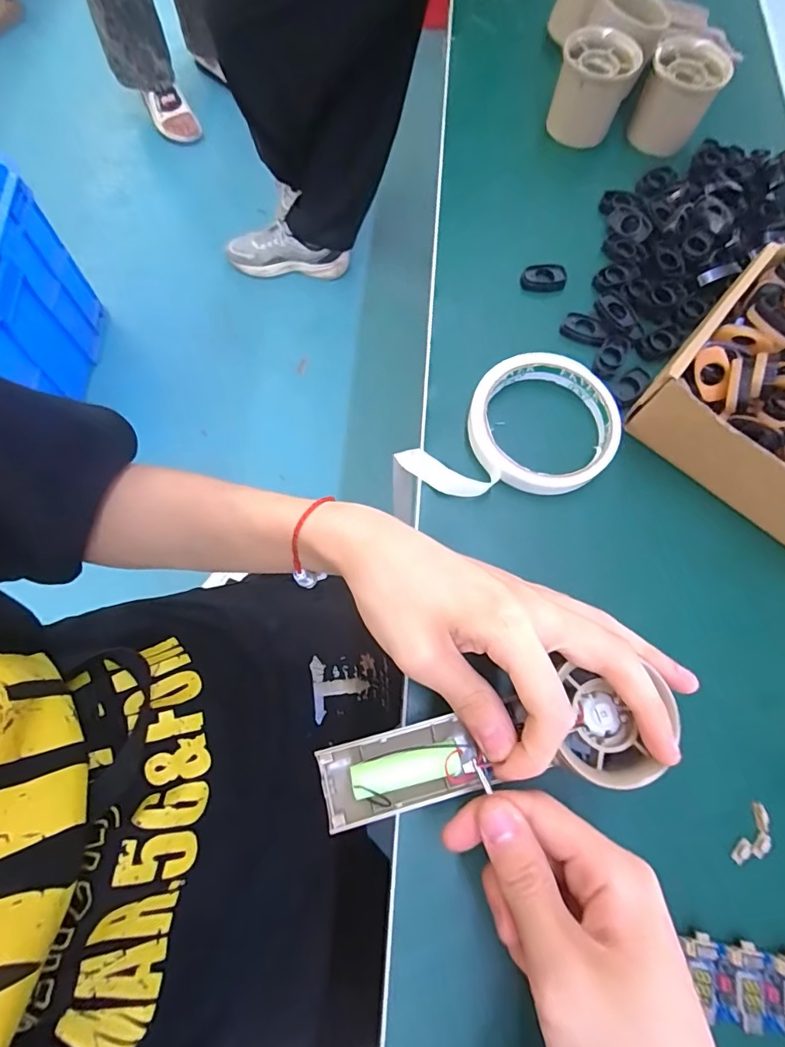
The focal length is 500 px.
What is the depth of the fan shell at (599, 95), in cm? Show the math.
Edges: (617, 29), (559, 144)
Real size: about 10.2 cm
Apparent size = sqrt((617 - 559)^2 + (144 - 29)^2) = 129 px
Depth = focal length * real size / apparent size = 500 * 10.2 / 129 = 39.5 cm
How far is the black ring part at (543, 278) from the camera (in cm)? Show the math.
Edges: (519, 278), (567, 278)
Real size: about 3.4 cm
Apparent size = 567 - 519 = 48 px
Depth = focal length * real size / apparent size = 500 * 3.4 / 48 = 35.4 cm
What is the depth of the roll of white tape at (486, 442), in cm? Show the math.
Edges: (396, 453), (617, 452)
Real size: about 13.7 cm
Apparent size = sqrt((617 - 396)^2 + (453 - 452)^2) = 221 px
Depth = focal length * real size / apparent size = 500 * 13.7 / 221 = 31.0 cm
